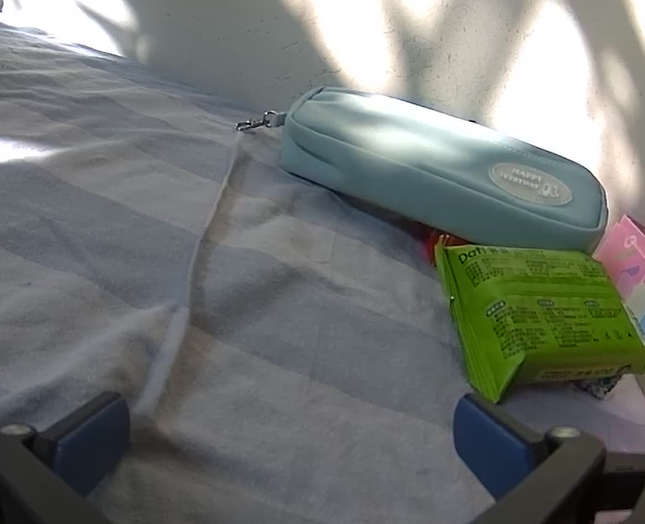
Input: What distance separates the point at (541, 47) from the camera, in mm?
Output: 420 mm
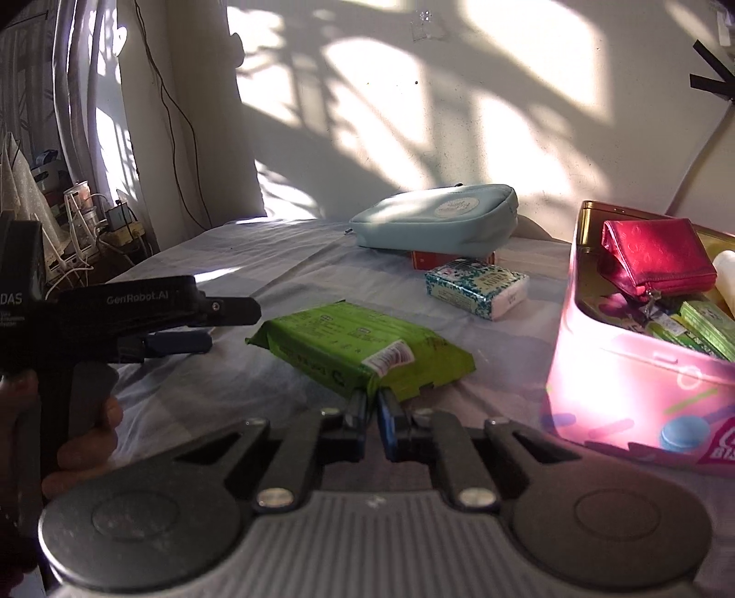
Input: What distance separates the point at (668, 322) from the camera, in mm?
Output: 176 mm
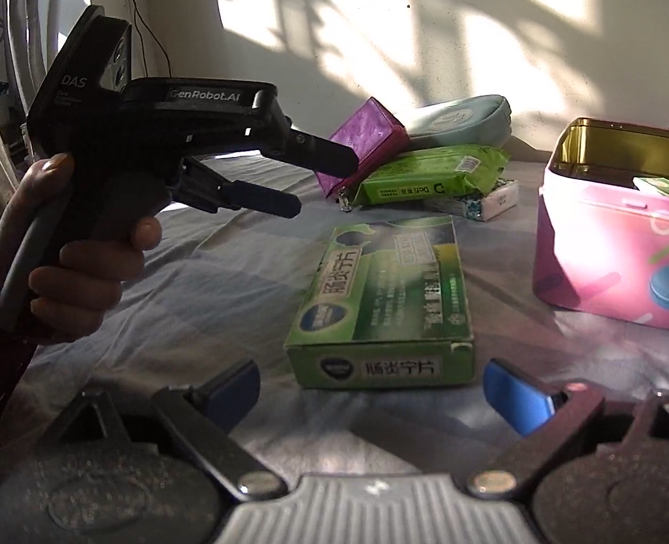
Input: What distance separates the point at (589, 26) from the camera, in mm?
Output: 333 mm
